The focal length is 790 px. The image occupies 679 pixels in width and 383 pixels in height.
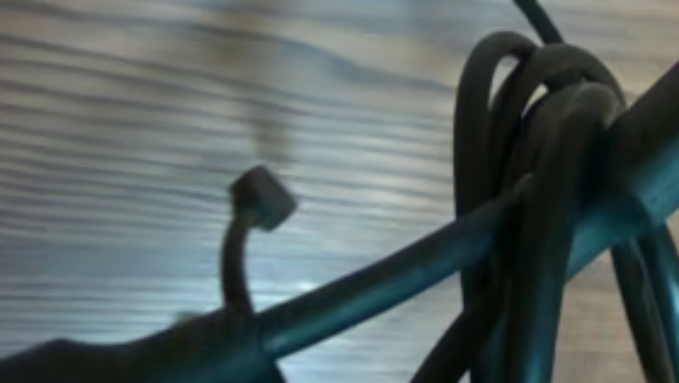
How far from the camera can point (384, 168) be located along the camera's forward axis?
254mm

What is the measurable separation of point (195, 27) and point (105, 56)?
2.5 cm

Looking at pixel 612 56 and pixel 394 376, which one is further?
pixel 394 376

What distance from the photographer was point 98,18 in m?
0.228

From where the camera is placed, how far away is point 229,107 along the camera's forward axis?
241mm

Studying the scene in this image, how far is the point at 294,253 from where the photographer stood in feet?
0.849

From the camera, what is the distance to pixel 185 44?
233 millimetres

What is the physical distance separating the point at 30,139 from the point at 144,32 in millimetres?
42

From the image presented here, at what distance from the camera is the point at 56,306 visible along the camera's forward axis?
0.253m

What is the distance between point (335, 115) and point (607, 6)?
0.096 meters

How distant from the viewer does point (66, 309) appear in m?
0.254

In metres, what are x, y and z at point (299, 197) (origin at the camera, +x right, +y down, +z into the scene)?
(-0.011, 0.002, 0.253)

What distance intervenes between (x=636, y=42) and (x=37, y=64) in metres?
0.181

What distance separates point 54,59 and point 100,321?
0.079 meters

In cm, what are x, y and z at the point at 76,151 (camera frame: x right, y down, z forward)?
(-7.1, -1.1, 23.9)

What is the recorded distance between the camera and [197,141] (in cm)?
24.3

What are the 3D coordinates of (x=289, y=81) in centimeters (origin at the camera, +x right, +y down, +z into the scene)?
(-1.3, -3.3, 24.1)

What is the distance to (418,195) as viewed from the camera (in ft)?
0.850

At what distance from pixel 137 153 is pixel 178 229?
0.084ft
